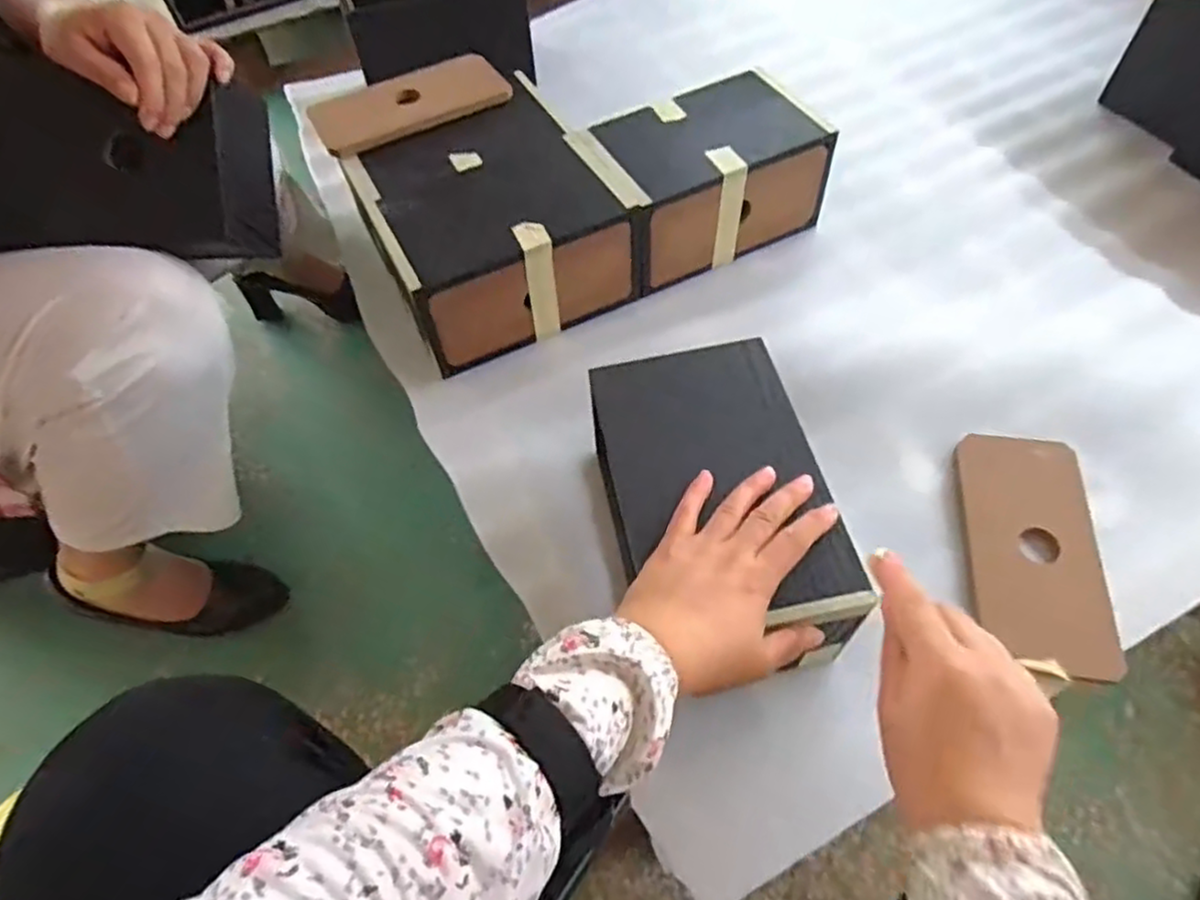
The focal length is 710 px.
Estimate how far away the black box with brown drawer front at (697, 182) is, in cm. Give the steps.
Edges: (650, 199), (837, 132)
Actual size ≈ 20.3 cm
Size in pixels = √((837 − 650)² + (199 − 132)²) = 199 px
Depth = focal length × actual size / size in pixels = 710 × 20.3 / 199 = 72.4 cm
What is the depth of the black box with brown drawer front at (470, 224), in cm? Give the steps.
Edges: (518, 73), (629, 302)
Actual size ≈ 25.0 cm
Size in pixels = √((629 − 518)² + (302 − 73)²) = 254 px
Depth = focal length × actual size / size in pixels = 710 × 25.0 / 254 = 69.9 cm
